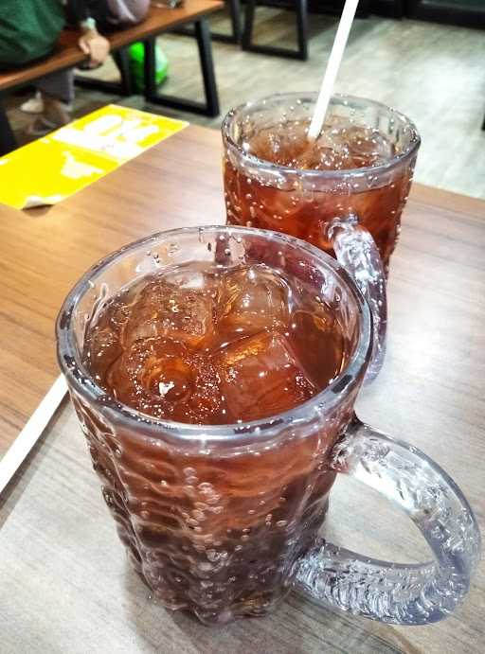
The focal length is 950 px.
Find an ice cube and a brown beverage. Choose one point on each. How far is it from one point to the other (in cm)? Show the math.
Ice cube: pixel (169, 382), depth ≈ 30.8 cm
Brown beverage: pixel (216, 384), depth ≈ 30.9 cm
Gap across the image ≈ 1.5 cm
Depth gap = 30.9 - 30.8 = 0.1 cm
Distance = sqrt(gap across the image^2 + depth gap^2) = sqrt(1.5^2 + 0.1^2) = 1.5 cm
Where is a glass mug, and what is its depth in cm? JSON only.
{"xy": [263, 468], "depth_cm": 27.3}
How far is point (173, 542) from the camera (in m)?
0.300
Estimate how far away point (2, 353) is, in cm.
44.1
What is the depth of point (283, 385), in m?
0.306
